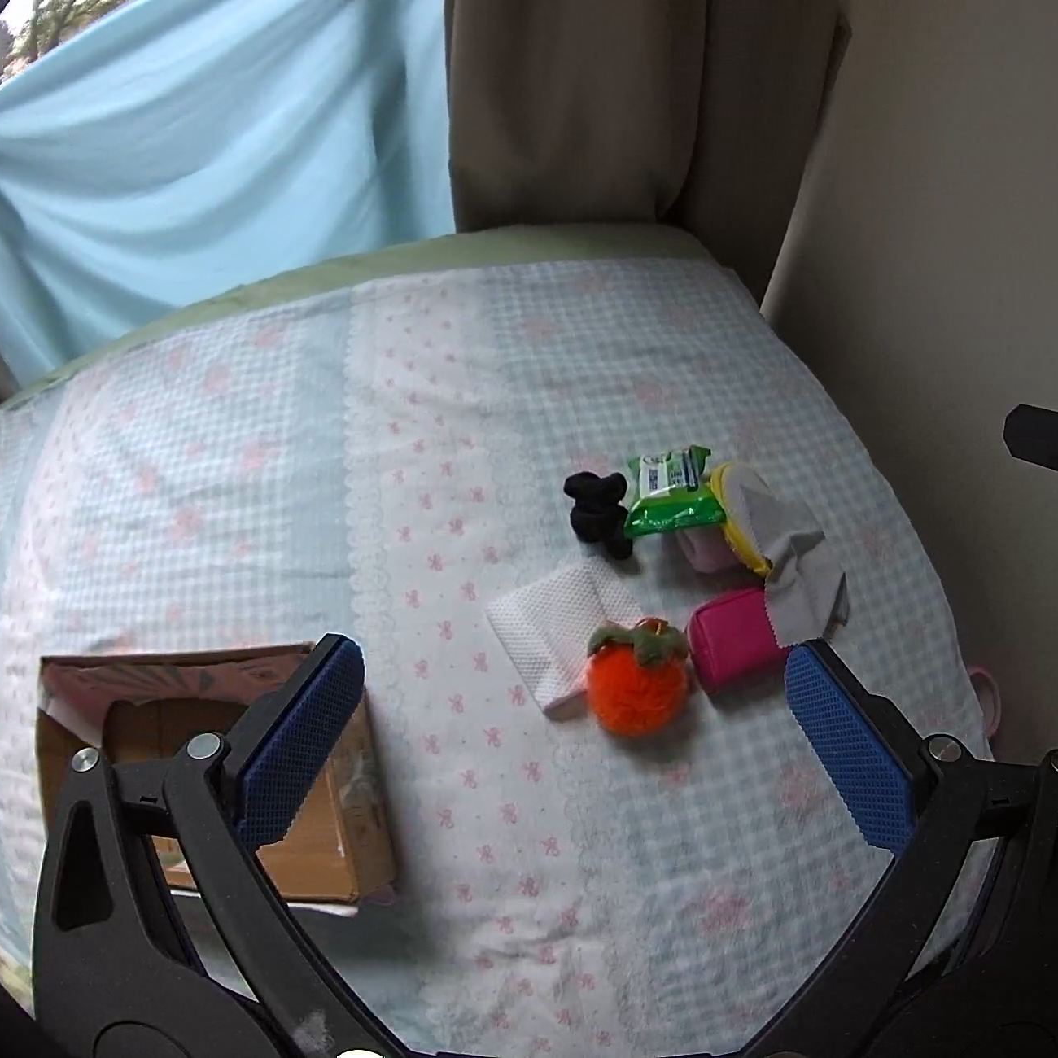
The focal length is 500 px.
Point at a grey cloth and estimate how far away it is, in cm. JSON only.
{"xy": [800, 561], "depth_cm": 40.6}
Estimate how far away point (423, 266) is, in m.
0.633
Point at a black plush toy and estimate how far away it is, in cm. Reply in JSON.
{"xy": [599, 513], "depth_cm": 41.4}
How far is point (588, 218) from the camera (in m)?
0.733
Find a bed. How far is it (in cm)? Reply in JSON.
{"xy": [251, 488], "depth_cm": 43.8}
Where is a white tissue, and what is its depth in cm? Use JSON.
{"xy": [563, 631], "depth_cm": 38.3}
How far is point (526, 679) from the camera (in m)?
0.365
